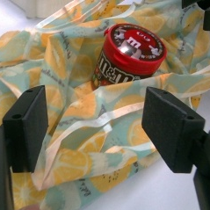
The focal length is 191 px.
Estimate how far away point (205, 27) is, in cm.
20.5
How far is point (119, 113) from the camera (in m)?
0.178
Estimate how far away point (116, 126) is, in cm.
17.7
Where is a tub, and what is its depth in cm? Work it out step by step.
Pixel: (126, 54)
Endpoints: (102, 50), (159, 65)
Apparent size = √((159 - 102)² + (65 - 50)²) = 59 px
Actual size ≈ 5.9 cm
Distance from the camera = focal length · actual size / apparent size = 191 · 5.9 / 59 = 19.1 cm
